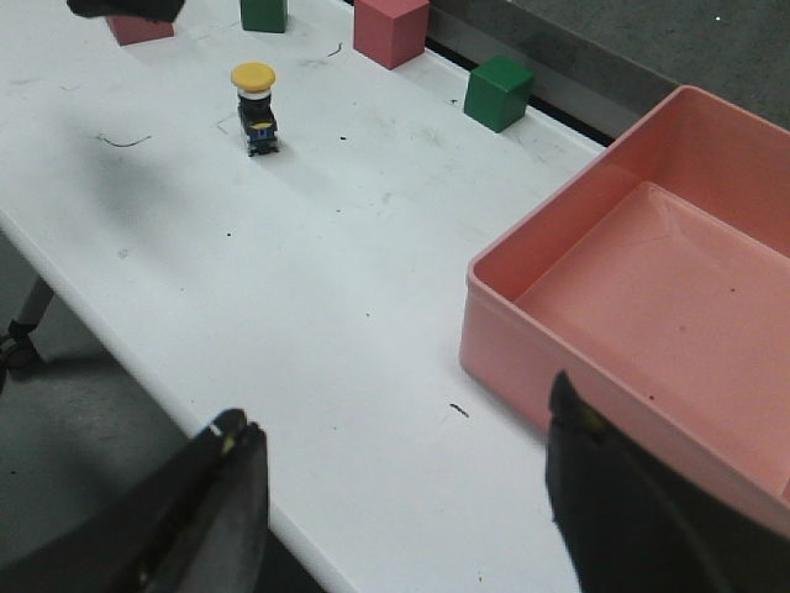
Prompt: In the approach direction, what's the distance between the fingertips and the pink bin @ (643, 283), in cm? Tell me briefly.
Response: Estimated 37.7 centimetres.

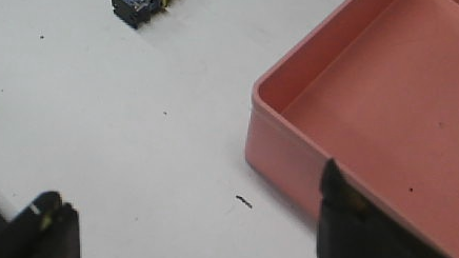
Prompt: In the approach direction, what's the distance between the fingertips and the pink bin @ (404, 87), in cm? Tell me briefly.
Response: Estimated 35.5 centimetres.

